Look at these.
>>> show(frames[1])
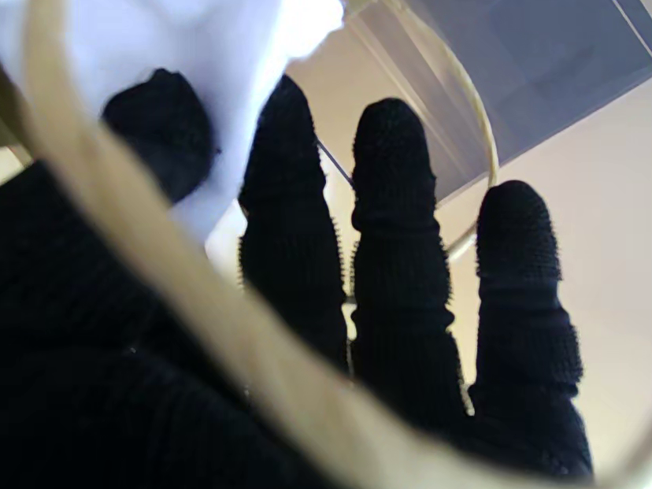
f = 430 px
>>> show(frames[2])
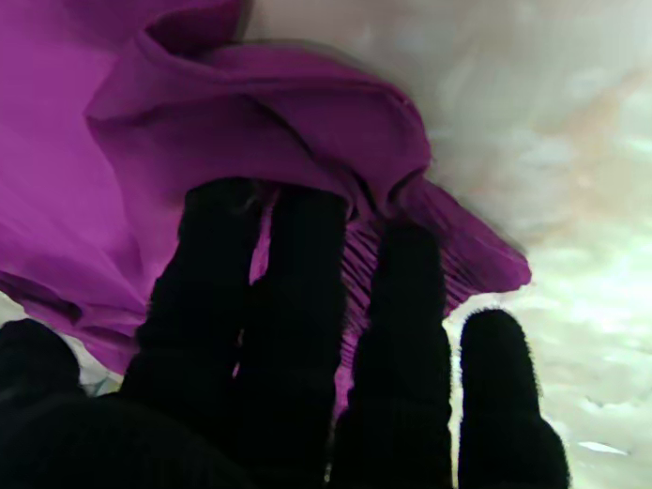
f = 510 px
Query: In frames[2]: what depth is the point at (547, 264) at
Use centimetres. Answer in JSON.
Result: {"answer_cm": 16.0}
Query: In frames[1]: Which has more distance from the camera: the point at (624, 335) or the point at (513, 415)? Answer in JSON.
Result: {"answer": "point at (624, 335)"}
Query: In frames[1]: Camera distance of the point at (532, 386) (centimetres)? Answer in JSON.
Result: {"answer_cm": 10.5}
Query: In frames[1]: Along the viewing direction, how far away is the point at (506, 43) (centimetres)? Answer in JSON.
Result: {"answer_cm": 44.5}
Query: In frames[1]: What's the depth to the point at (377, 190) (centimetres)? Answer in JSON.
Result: {"answer_cm": 10.6}
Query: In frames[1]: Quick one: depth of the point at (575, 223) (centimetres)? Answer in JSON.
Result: {"answer_cm": 48.2}
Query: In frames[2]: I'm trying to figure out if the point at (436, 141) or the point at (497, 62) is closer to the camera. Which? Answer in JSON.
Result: {"answer": "point at (497, 62)"}
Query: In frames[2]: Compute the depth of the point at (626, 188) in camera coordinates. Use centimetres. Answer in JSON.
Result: {"answer_cm": 12.9}
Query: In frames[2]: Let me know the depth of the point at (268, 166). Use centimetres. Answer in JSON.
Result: {"answer_cm": 11.1}
